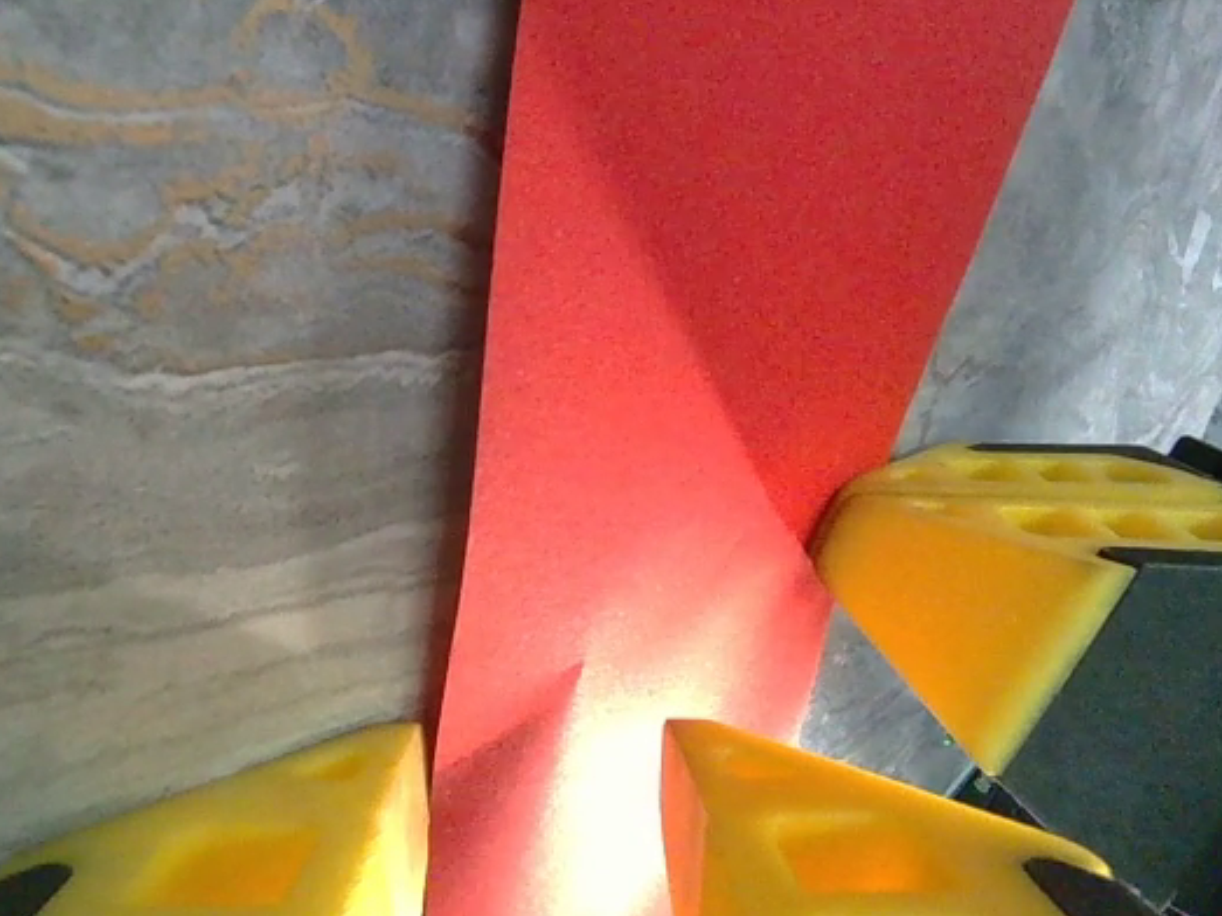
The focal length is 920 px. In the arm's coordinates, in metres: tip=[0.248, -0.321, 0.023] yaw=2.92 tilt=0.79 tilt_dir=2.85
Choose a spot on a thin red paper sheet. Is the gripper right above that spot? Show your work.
Thin red paper sheet: pixel (779, 64)
Spot straight below the gripper: (483, 725)
Gap right in the picture ≈ 0.038 m
Gap up in the picture ≈ 0.063 m
Picture right, in the arm's axes = (cos(yaw), sin(yaw)) = (cos(2.92), sin(2.92)) = (-0.976, 0.220)
Picture up, in the arm's axes = (-sin(yaw), cos(yaw)) = (-0.220, -0.976)
Move = gap right × picture right + gap up × picture up = 0.038 × (-0.976, 0.220) + 0.063 × (-0.220, -0.976) = (-0.051, -0.053) m
New position = tip + move = (0.248, -0.321) + (-0.051, -0.053) = (0.197, -0.374) m
Length of the move = √((-0.051)² + (-0.053)²) = 0.074 m
Lined up (within 0.02 m)? 0.074 ≥ 0.02, so no
